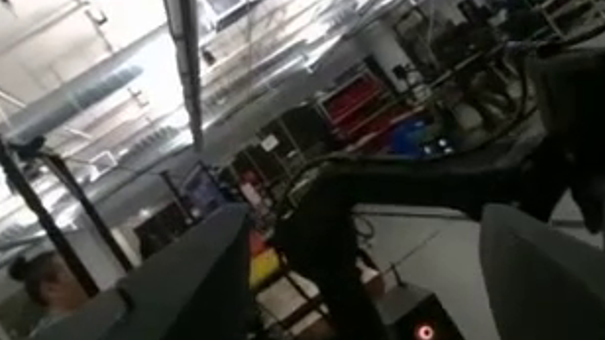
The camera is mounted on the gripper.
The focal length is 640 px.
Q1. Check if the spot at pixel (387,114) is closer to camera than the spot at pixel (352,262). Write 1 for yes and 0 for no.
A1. 0

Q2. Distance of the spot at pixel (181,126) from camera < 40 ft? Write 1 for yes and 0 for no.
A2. 1

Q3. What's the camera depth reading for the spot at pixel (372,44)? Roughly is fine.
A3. 18 ft

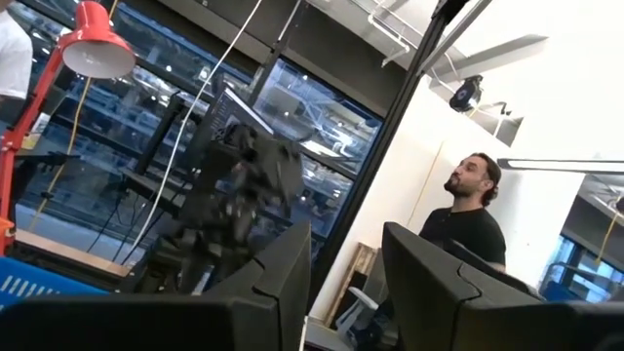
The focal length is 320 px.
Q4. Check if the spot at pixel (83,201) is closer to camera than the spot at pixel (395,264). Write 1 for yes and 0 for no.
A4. 0

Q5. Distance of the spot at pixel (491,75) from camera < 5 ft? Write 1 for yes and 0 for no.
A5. 0

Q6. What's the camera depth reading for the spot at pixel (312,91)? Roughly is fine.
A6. 11 ft

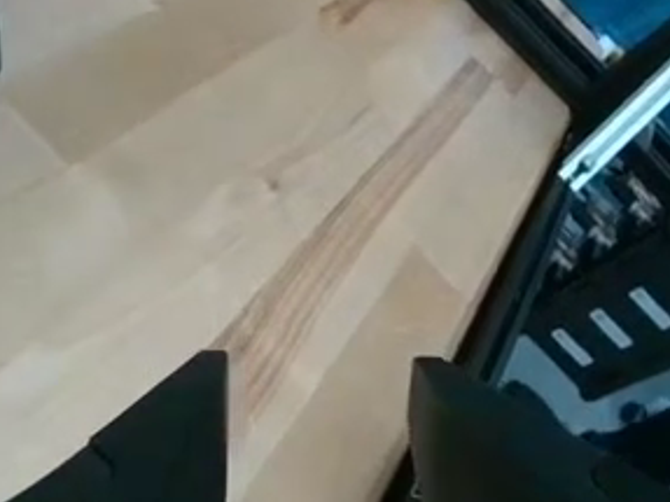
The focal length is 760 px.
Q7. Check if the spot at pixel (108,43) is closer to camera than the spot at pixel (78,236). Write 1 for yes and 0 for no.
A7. 0

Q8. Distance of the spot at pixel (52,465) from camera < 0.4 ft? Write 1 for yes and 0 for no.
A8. 0

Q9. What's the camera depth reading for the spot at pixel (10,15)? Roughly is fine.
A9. 1 ft

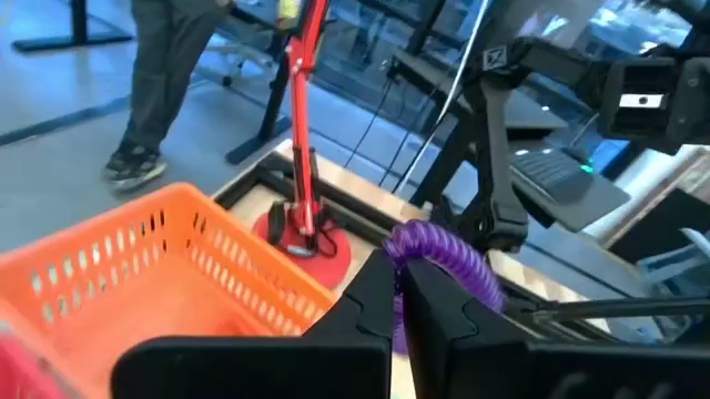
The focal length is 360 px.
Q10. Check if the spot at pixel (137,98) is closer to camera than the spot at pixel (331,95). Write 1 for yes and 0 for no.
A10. 1

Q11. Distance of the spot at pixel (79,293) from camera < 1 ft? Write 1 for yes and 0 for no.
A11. 1

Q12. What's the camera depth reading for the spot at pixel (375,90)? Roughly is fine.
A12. 9 ft

